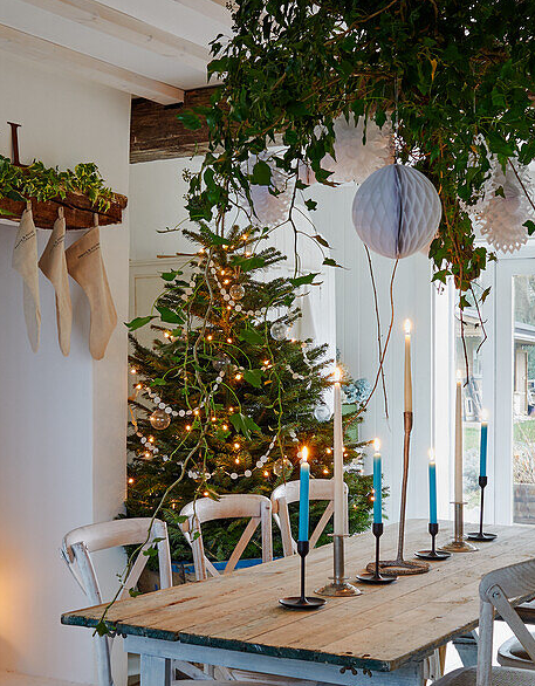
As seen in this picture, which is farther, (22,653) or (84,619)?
(22,653)

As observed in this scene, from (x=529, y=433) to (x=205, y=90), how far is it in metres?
3.73

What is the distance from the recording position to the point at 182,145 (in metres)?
4.78

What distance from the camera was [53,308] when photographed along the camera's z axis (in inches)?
176

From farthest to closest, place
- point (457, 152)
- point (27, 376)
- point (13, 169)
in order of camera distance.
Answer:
1. point (27, 376)
2. point (13, 169)
3. point (457, 152)

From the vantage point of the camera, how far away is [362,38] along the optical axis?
298 cm

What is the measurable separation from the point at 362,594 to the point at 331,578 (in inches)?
9.3

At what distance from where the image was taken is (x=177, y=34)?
12.6 ft

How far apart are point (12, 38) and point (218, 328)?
1.44m

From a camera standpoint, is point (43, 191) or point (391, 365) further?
point (391, 365)

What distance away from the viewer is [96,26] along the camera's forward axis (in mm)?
3773

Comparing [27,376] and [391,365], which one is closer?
[27,376]

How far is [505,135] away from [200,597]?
1.44m

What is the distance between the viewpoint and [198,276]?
287 cm

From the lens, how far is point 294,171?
3120 mm

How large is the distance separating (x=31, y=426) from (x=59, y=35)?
161 cm

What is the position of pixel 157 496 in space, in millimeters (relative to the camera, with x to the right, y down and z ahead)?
(-471, 660, 4640)

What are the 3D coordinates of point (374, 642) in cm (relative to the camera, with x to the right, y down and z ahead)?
(22, 63, 226)

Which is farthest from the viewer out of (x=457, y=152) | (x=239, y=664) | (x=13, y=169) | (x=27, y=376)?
(x=27, y=376)

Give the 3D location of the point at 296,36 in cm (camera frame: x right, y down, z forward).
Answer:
(8, -80, 291)

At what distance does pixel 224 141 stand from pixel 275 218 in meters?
0.39

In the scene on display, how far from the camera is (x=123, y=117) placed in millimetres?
4701

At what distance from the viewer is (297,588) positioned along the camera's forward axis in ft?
9.46
